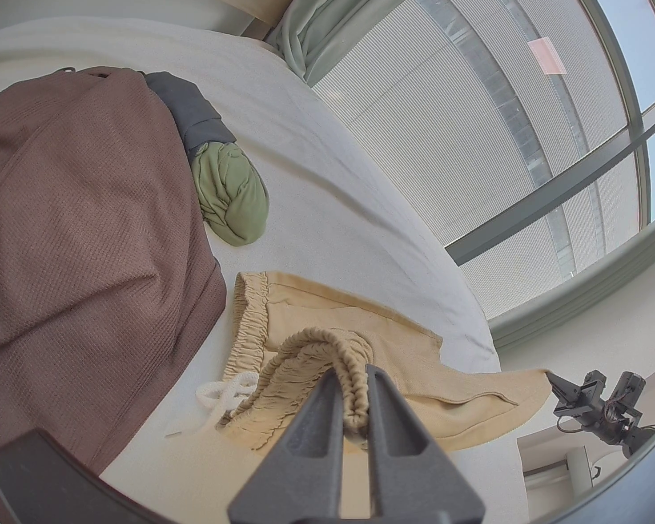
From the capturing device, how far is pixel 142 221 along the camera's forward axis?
0.155 m

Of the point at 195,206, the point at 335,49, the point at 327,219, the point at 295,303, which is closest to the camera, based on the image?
the point at 195,206

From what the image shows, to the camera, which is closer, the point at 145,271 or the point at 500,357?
the point at 145,271

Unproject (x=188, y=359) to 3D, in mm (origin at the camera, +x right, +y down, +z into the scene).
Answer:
(-112, 78, 165)

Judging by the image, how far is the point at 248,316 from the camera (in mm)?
195

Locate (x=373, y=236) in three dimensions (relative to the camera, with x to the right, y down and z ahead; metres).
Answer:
(0.109, -0.059, 0.534)

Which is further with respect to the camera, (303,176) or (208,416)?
(303,176)

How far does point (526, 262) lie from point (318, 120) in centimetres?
157.4

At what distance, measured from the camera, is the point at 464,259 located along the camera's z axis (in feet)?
4.312

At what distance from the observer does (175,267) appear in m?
0.169

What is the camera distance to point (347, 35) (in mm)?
704

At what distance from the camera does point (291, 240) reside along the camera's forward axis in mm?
329

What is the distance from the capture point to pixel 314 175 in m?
0.448

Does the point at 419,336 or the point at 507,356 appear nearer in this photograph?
the point at 419,336

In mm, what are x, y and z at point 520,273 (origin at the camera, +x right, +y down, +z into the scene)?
(1347, 98, 1290)

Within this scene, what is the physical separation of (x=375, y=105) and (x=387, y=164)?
323 millimetres

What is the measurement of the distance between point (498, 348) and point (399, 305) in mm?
1824

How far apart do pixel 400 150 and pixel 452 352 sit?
1012 millimetres

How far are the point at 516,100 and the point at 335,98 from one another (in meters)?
0.944

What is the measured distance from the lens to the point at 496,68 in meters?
0.704

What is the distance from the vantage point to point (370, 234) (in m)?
0.531

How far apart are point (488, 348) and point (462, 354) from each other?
506 millimetres

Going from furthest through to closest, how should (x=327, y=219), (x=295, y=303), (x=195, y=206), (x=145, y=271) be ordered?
(x=327, y=219) > (x=295, y=303) > (x=195, y=206) > (x=145, y=271)
